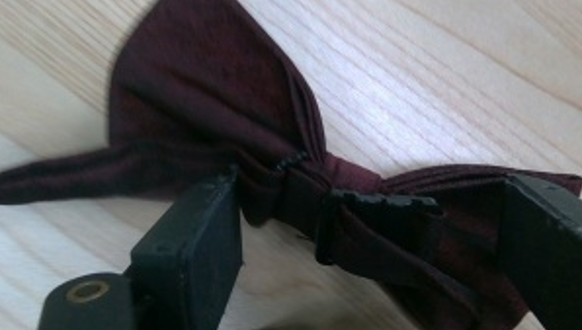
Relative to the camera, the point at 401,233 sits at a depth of 83 mm.
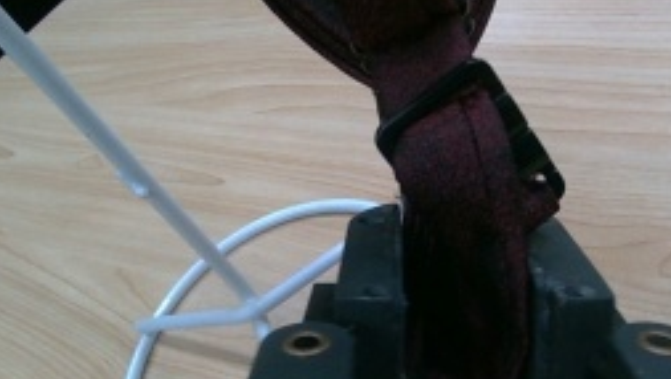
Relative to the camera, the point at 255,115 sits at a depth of 313 mm.
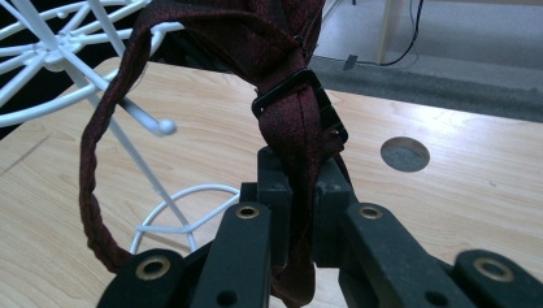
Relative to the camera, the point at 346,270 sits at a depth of 77 mm.
